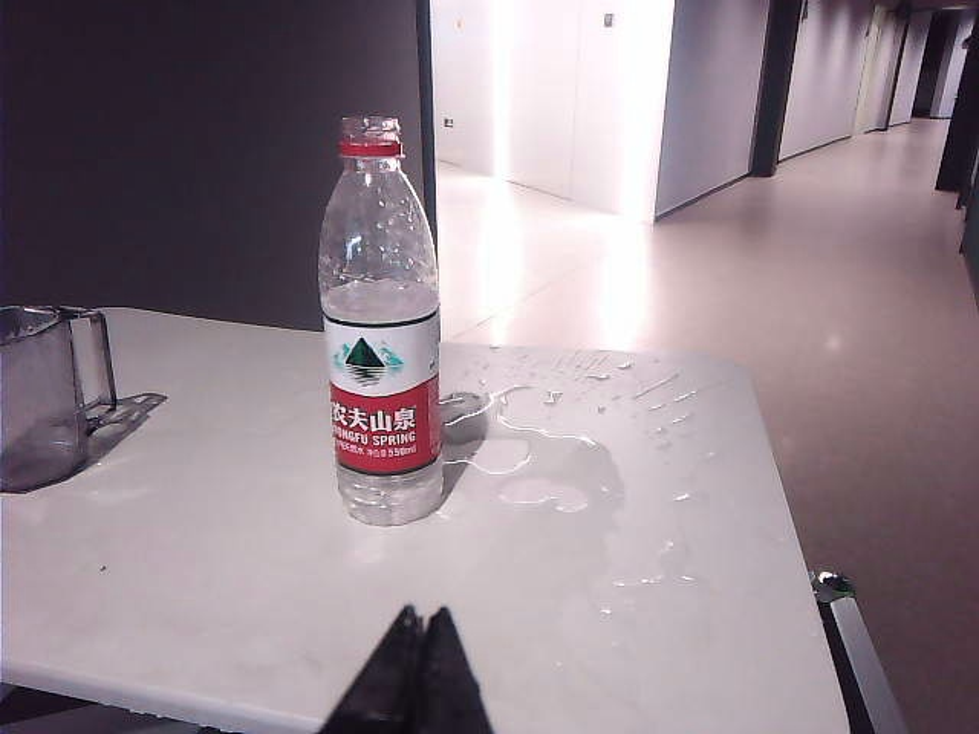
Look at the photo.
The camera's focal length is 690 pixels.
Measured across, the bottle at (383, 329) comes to 6.1 centimetres.
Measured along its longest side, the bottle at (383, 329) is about 22.7 centimetres.
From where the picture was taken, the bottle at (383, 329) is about 36.2 centimetres away.
